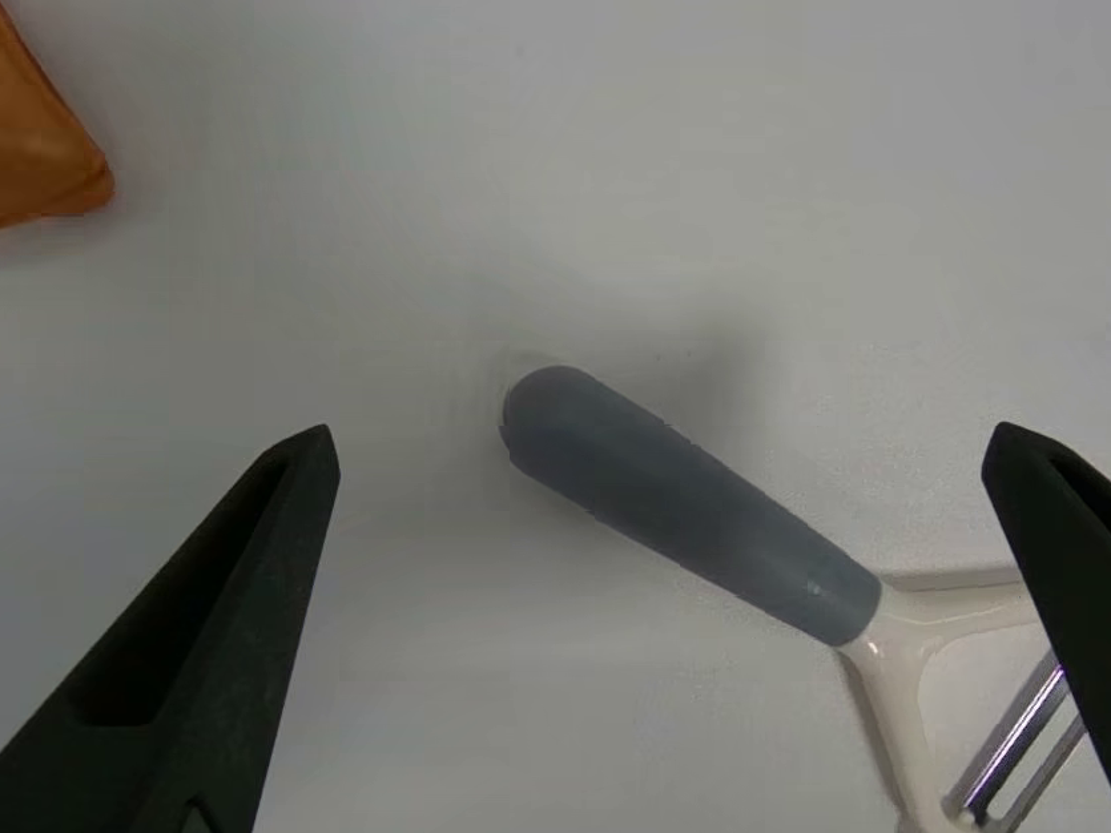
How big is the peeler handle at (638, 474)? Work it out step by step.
Real span ≈ 8.9 cm
Opposite edges: (509, 392), (869, 621)
Span in the image = √((869 - 509)² + (621 - 392)²) = 427 px
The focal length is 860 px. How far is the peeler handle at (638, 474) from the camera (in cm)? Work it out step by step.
Depth = focal length × real span / span in the image = 860 × 8.9 / 427 = 17.9 cm
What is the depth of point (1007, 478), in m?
0.115
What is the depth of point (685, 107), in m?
0.184
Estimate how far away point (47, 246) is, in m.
0.183
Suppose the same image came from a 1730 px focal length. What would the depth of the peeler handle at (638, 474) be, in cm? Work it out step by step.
Depth = focal length × real span / span in the image = 1730 × 8.9 / 427 = 36.1 cm
